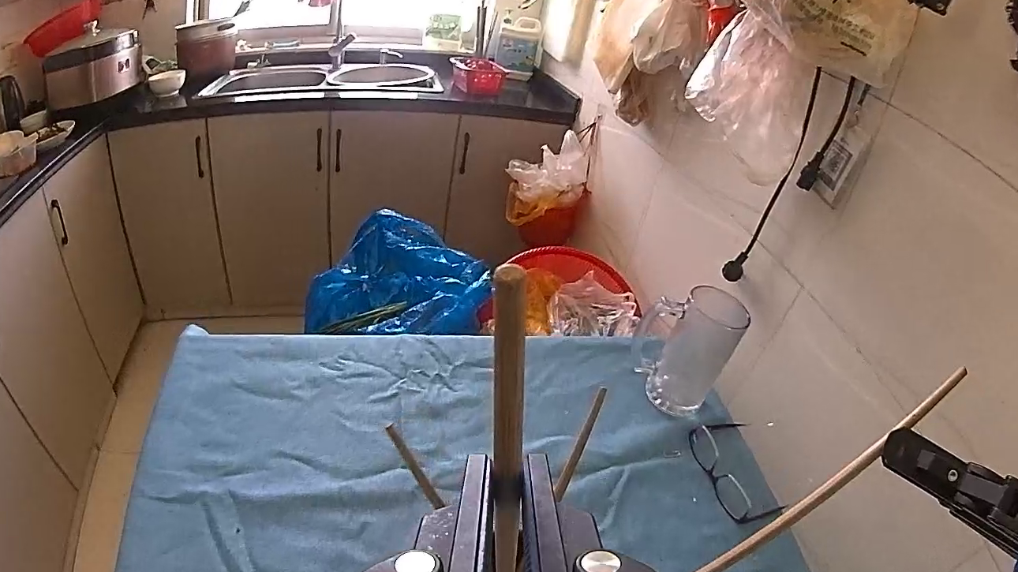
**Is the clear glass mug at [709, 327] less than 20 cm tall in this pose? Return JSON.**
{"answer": true}

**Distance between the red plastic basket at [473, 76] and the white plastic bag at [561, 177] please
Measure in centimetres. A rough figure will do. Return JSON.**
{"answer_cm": 45}

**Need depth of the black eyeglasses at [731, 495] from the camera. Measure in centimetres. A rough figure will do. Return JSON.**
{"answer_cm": 50}

